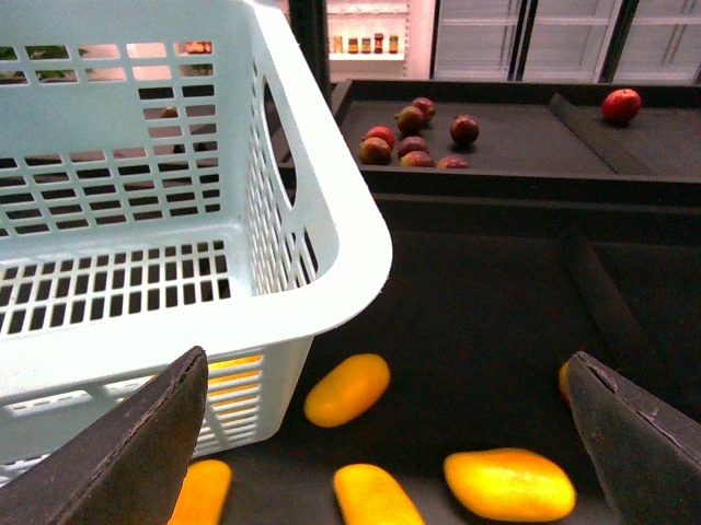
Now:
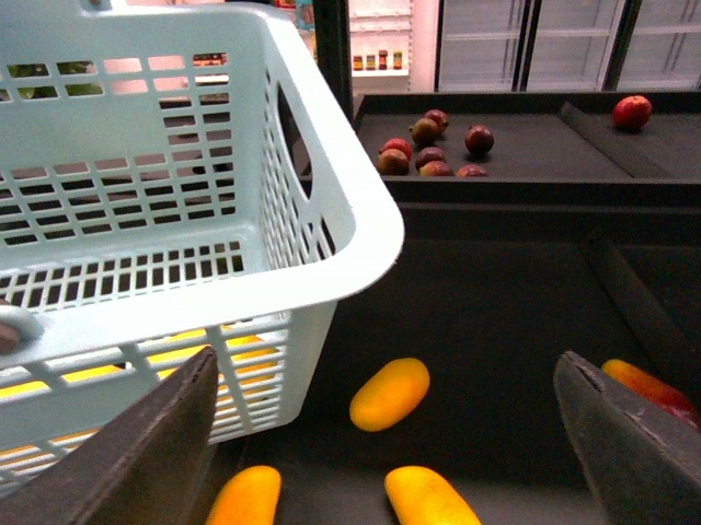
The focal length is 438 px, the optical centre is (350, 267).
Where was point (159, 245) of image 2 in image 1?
[138, 243]
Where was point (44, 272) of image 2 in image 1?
[14, 269]
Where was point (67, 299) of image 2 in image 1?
[38, 298]
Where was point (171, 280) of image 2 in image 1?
[150, 280]
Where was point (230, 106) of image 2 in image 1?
[215, 99]
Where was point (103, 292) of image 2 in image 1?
[77, 292]
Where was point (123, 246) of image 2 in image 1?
[100, 243]
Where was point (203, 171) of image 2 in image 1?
[186, 166]
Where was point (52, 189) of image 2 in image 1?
[23, 181]
